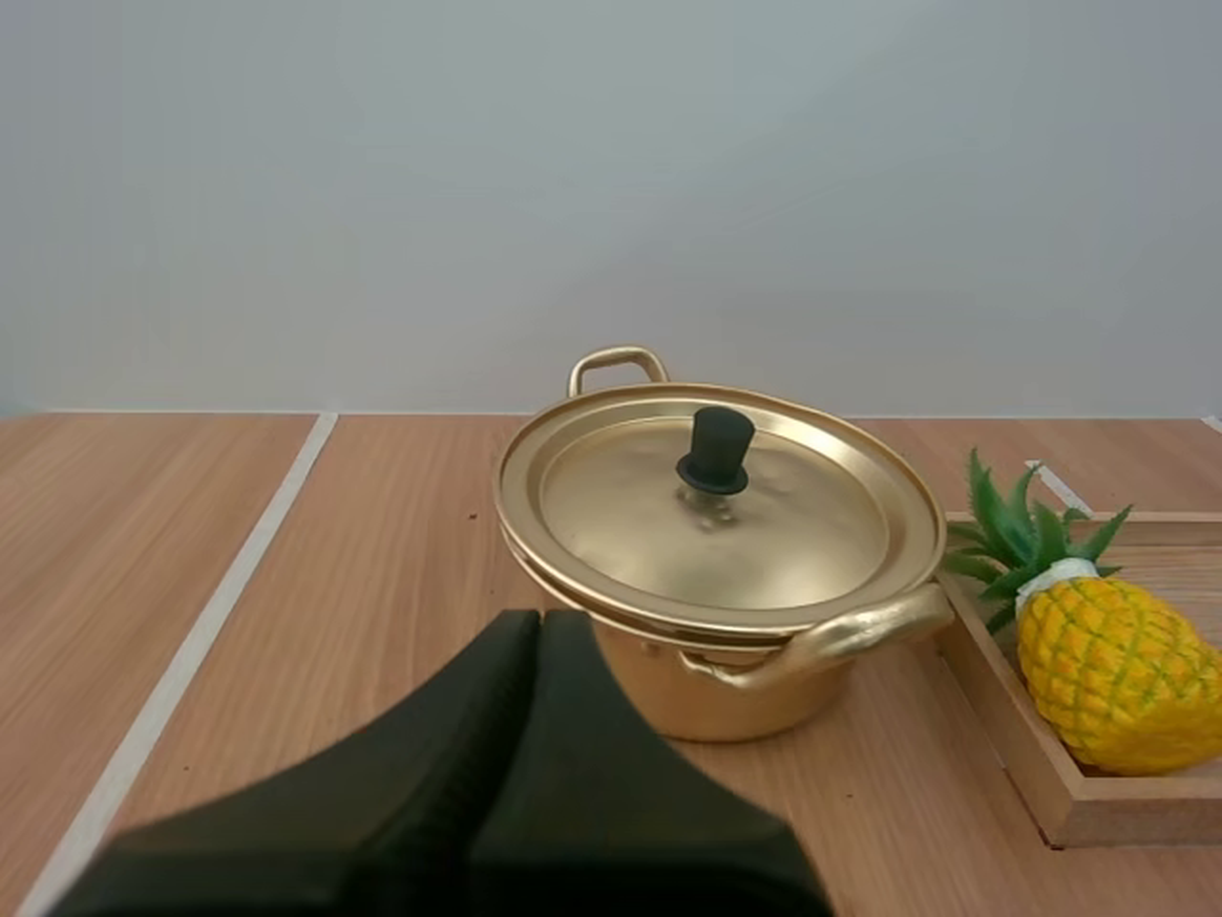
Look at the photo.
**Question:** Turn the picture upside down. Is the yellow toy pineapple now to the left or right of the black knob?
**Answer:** left

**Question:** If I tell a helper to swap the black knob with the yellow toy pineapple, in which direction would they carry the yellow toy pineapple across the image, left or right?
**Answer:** left

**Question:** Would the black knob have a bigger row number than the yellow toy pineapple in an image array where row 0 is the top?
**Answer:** no

